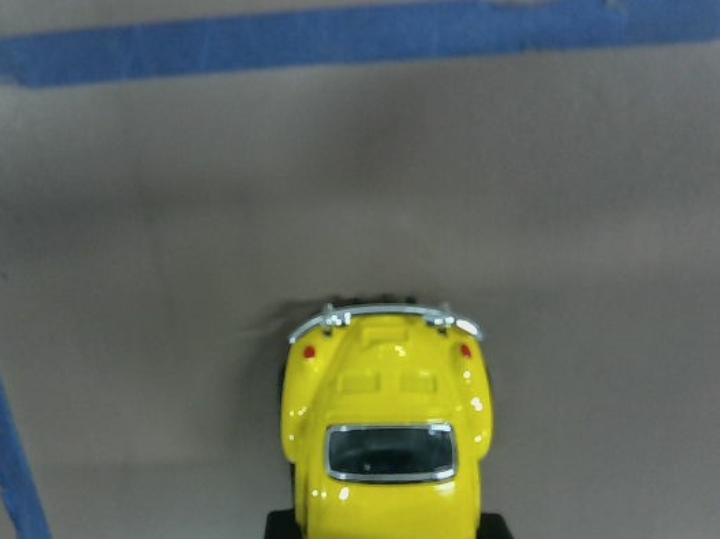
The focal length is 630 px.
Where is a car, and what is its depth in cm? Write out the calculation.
Position in the image: (387, 393)
Edge pixels: (294, 476), (479, 475)
Size in the image = √((479 − 294)² + (476 − 475)²) = 185 px
Actual size ≈ 3.9 cm
Distance from the camera = focal length × actual size / size in the image = 630 × 3.9 / 185 = 13.3 cm
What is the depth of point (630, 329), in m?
0.15
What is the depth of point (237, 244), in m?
0.14
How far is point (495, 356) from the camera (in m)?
0.15
